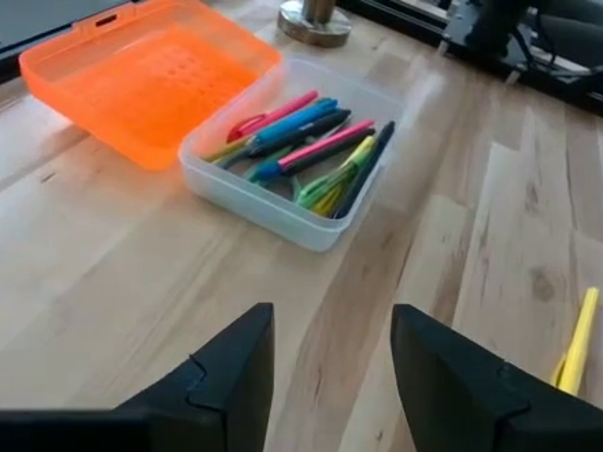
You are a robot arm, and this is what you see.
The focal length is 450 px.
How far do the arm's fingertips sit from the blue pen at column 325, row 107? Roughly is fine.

The gap is 0.35 metres.

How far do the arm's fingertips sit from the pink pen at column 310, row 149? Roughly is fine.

The gap is 0.28 metres.

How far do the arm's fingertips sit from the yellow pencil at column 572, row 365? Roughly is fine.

The gap is 0.26 metres.

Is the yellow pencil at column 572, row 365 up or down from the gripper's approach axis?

It's down in the gripper's frame.

